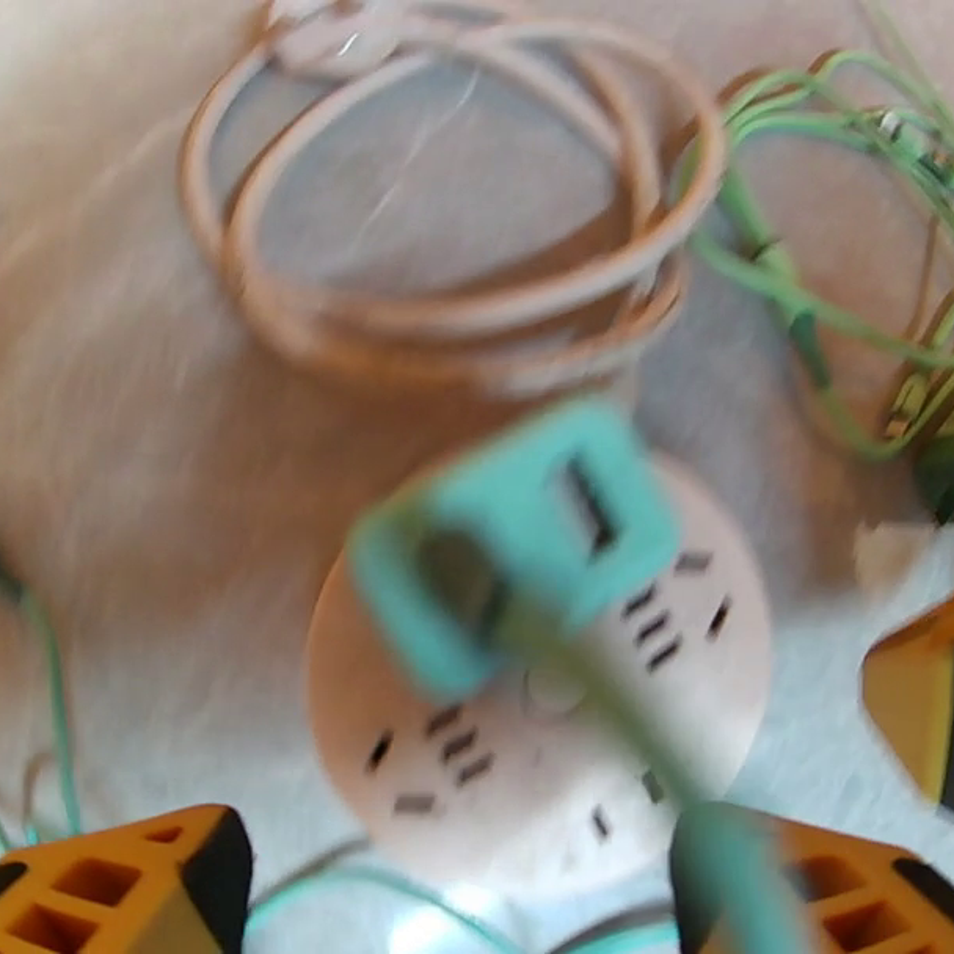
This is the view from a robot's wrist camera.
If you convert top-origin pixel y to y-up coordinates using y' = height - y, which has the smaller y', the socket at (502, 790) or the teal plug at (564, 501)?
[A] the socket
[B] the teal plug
A
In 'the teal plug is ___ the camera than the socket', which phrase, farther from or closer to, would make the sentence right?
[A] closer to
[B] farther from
A
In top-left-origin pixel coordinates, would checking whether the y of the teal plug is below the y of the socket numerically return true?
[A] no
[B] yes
B
